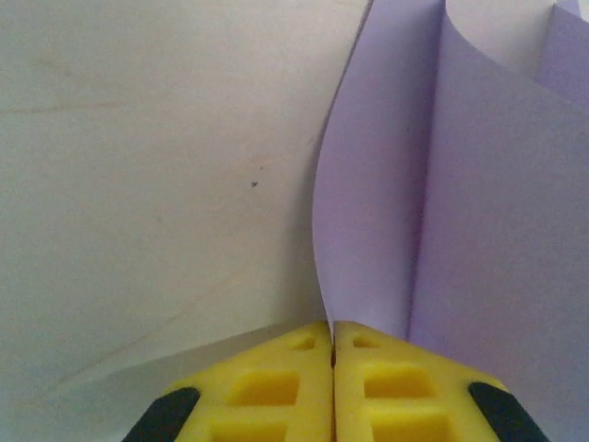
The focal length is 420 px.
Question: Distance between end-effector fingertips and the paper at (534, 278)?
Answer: approximately 4.4 centimeters

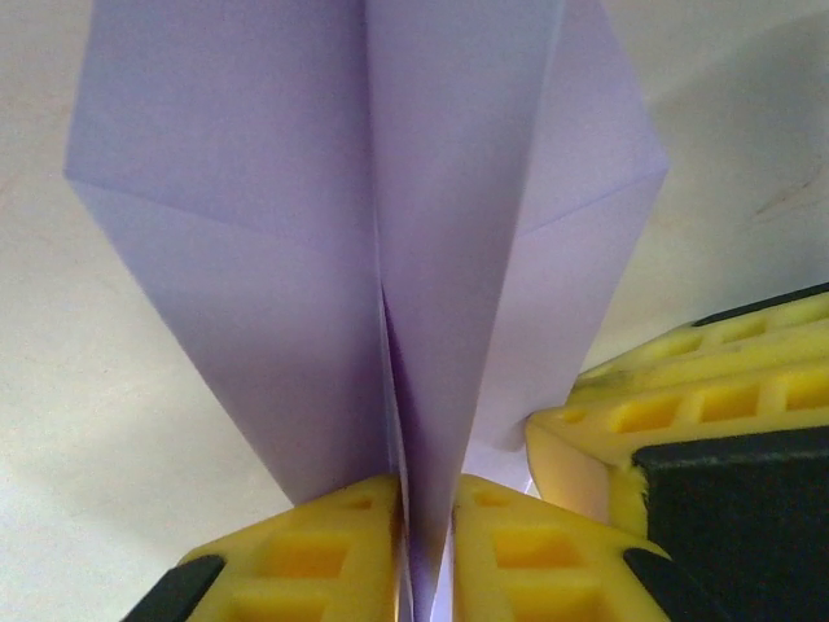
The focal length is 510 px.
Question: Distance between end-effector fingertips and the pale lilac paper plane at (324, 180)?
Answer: approximately 6.0 centimeters

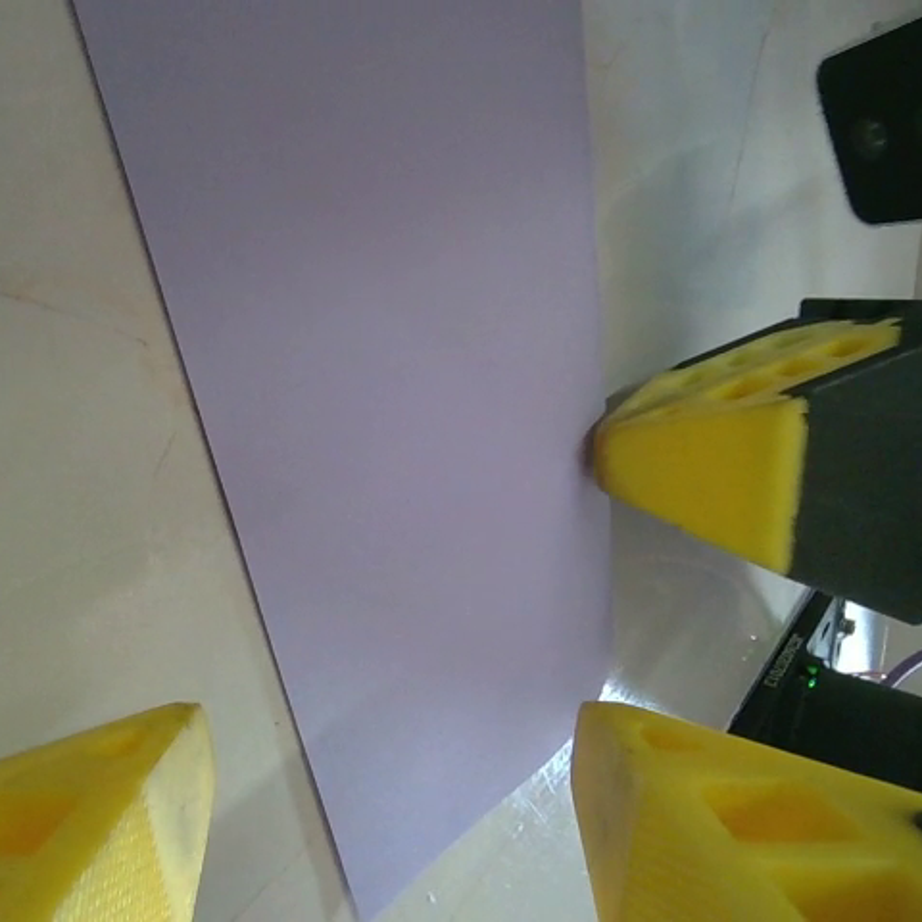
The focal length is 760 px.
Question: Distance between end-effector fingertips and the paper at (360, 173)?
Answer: approximately 8.5 centimeters

